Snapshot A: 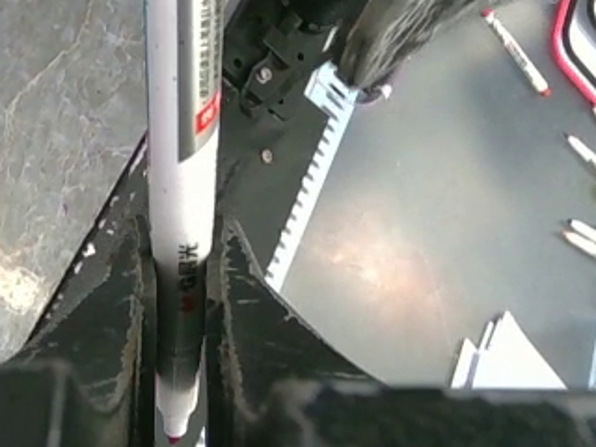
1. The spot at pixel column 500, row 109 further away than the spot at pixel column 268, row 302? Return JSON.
{"estimate": true}
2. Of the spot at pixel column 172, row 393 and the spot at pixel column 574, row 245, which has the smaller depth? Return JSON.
{"estimate": "spot at pixel column 172, row 393"}
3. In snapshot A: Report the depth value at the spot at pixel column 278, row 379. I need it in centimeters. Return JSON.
{"estimate_cm": 7.5}
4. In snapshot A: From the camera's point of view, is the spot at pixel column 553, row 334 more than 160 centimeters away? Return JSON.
{"estimate": false}
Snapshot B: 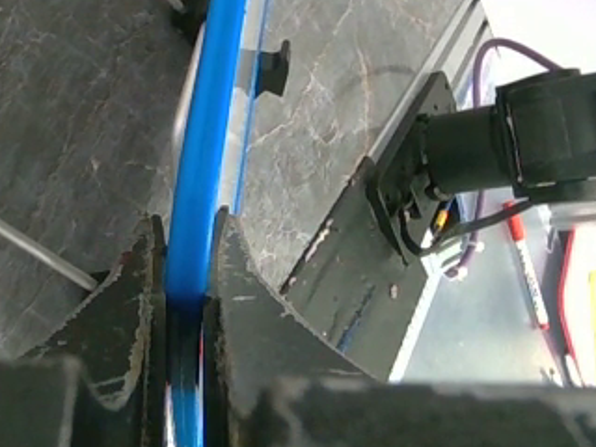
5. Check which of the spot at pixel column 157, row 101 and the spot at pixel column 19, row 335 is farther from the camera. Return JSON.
{"estimate": "spot at pixel column 157, row 101"}
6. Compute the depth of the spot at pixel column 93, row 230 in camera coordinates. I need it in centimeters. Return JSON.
{"estimate_cm": 29.3}
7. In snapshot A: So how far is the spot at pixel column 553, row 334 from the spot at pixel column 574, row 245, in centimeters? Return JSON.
{"estimate_cm": 9.2}
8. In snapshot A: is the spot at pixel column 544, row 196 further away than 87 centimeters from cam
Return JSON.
{"estimate": false}
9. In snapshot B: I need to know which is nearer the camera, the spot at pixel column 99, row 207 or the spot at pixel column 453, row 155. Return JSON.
{"estimate": "spot at pixel column 99, row 207"}
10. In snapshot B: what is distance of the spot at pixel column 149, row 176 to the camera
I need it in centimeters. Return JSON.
{"estimate_cm": 32.5}
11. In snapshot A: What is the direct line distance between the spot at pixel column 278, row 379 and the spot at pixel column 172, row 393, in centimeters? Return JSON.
{"estimate_cm": 6.1}
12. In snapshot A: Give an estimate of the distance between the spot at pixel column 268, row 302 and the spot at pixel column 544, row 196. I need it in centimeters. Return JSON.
{"estimate_cm": 63.2}
